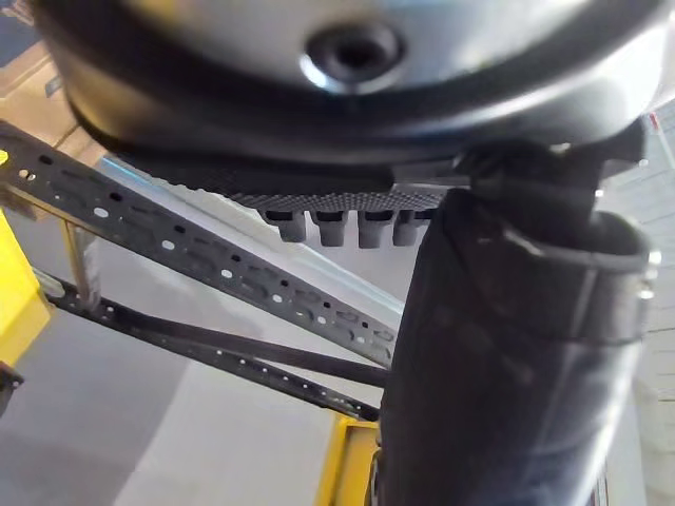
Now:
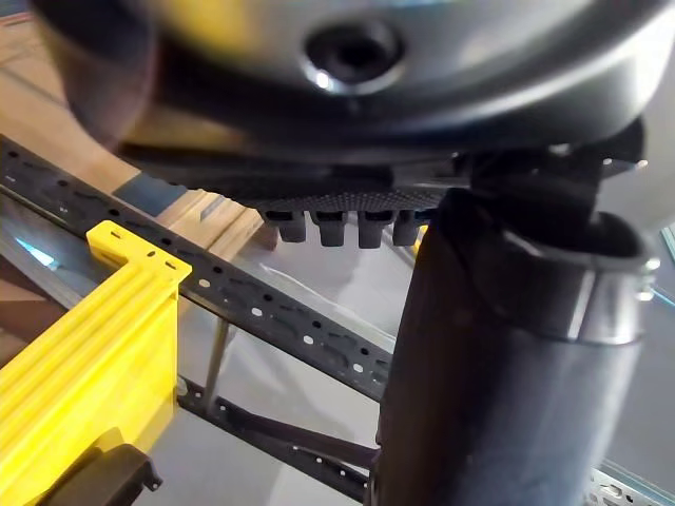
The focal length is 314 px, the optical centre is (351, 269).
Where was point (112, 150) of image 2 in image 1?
moved
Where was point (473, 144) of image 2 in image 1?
on the gripper
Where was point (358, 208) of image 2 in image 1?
on the gripper
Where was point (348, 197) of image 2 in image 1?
on the gripper
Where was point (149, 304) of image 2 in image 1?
out of view
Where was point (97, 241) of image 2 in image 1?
out of view
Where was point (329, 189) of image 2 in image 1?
on the gripper
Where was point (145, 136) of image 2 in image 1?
on the gripper
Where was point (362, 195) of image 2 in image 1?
on the gripper
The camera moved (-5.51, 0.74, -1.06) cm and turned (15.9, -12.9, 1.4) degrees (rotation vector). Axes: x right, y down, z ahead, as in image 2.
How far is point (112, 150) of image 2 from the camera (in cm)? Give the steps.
Same point in image 1: it moved, so can't triangulate
Depth: about 5.3 cm
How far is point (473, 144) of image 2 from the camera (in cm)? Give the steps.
Same point in image 1: it moves with the camera, so can't triangulate
Depth: about 4.8 cm
